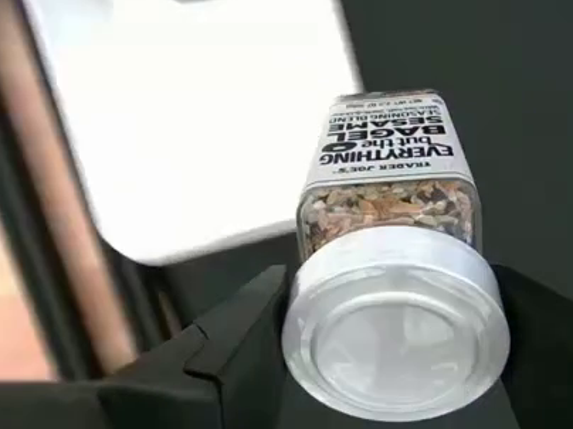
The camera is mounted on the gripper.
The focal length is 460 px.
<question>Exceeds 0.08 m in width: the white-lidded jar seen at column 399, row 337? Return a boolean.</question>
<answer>false</answer>
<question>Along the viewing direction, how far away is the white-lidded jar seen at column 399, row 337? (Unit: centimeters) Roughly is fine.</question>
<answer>9</answer>
